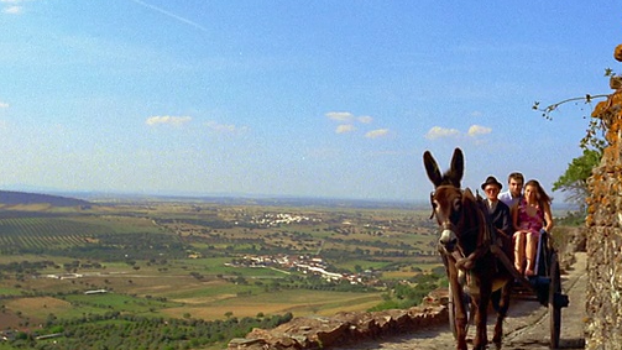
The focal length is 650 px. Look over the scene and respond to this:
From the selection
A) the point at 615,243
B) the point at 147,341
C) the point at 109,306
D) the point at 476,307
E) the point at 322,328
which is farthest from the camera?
the point at 109,306

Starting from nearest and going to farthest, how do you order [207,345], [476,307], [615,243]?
[615,243] → [476,307] → [207,345]

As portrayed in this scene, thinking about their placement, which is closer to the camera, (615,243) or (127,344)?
(615,243)

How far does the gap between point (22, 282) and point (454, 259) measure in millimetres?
77425

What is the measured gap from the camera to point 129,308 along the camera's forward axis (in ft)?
198

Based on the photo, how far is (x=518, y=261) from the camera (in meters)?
8.98

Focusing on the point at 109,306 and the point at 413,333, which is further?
the point at 109,306

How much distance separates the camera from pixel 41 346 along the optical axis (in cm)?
3855

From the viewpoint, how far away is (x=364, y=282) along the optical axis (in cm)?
6856

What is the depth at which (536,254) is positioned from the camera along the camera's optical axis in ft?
29.4

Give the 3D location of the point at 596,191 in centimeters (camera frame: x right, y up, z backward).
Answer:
(325, -18, -727)

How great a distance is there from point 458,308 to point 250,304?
157 ft

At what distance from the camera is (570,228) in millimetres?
29072

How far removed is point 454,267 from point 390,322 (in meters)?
4.53

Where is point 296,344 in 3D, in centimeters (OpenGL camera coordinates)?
(-23, -261, -994)

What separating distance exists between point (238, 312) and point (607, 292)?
45.2 m

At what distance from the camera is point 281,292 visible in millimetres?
66670

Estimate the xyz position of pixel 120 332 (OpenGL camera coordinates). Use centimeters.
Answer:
(-1192, -984, -4088)

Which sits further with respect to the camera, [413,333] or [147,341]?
[147,341]

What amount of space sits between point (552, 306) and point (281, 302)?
48504mm

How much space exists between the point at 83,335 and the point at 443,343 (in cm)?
3392

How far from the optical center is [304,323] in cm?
1166

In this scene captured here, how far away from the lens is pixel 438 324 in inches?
523
